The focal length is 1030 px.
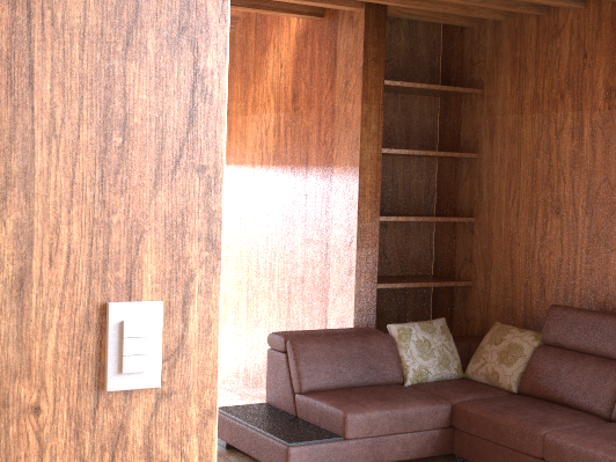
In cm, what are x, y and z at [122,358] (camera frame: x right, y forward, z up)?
(-26, 146, -18)

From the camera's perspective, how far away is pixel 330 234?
589 cm

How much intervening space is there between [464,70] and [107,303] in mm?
4985

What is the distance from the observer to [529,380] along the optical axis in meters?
5.11

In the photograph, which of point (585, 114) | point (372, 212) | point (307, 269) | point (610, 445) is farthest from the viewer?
point (307, 269)

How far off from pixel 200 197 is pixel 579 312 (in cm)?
386

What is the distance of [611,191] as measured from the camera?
5.13m

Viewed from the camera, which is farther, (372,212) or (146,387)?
(372,212)

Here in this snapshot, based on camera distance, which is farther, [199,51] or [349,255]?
[349,255]

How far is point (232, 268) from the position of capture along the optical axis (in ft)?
23.0

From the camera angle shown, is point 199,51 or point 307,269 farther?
point 307,269

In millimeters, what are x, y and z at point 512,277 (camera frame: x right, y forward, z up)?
(1158, 5781, -262)

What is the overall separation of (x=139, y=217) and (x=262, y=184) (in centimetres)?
517

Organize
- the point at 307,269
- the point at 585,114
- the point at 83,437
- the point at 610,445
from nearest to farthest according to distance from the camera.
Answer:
1. the point at 83,437
2. the point at 610,445
3. the point at 585,114
4. the point at 307,269

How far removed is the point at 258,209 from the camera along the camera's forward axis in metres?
6.67

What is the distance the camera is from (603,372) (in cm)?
476

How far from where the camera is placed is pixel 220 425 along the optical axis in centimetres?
513

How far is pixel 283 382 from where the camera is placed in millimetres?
5181

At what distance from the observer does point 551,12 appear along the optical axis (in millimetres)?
5511

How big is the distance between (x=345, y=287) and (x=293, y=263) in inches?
24.2

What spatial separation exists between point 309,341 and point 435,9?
6.28ft

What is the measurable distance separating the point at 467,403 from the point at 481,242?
1365mm

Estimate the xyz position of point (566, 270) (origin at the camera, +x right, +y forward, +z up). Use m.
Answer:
(1.37, 5.41, -0.21)
